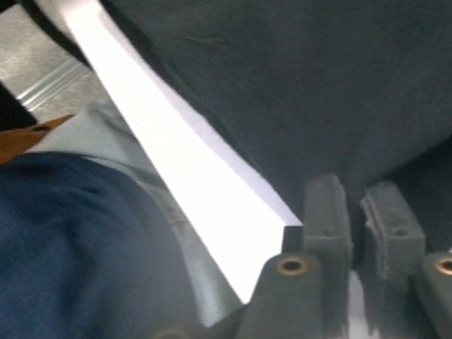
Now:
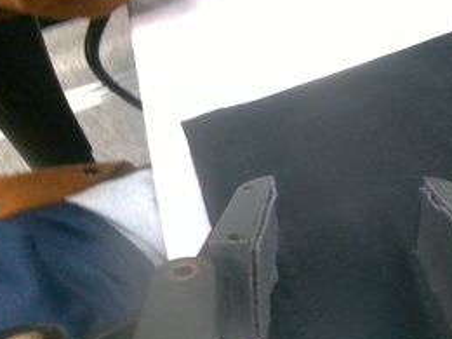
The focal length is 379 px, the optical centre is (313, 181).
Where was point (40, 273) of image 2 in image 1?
[12, 197]
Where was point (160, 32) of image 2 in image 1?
out of view
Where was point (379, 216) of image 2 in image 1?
[297, 8]
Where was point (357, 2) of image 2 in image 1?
out of view
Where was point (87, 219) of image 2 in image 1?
[46, 156]
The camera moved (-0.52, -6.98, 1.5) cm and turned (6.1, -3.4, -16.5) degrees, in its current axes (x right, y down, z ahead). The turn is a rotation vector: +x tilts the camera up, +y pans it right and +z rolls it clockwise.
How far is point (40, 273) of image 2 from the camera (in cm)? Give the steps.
Match in image 1: (12, 197)
Lens distortion: small
Without the rotation = (12, 197) rotated by (-6.1, 3.4, 16.5) degrees = (49, 156)
Disparity in y = 156 - 273 = -117 px
Pixels from centre = 156 - 181 = -25 px
Depth = (focal length * move down - pixels from centre * move ahead) / disparity = (379 * (-6.98) - (-25) * 1.5) / (-117) = (-2645.42 - (-37.5)) / (-117) = -2607.92 / (-117) = 22.3 cm
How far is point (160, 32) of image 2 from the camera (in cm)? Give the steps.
Match in image 1: out of view, so can't triangulate
Depth by eye ~ 23.5 cm
